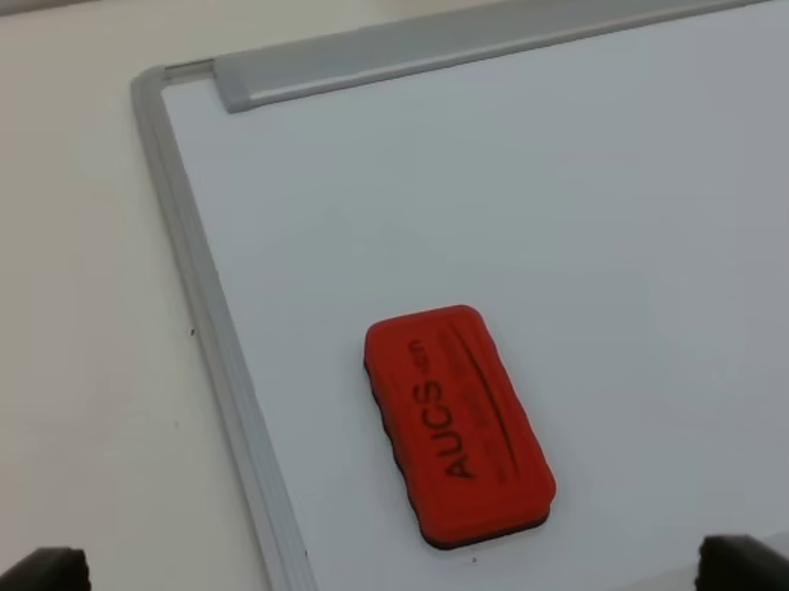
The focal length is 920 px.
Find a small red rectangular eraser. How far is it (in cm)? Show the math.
Position in the image: (470, 460)
Endpoints: (421, 313), (497, 536)
Apparent size = √((497 − 421)² + (536 − 313)²) = 236 px
Physical size ≈ 9.4 cm
Depth = focal length × physical size ÷ apparent size = 920 × 9.4 ÷ 236 = 36.6 cm
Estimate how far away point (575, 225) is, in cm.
42.2
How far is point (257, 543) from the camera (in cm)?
33.6
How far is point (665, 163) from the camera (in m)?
0.443
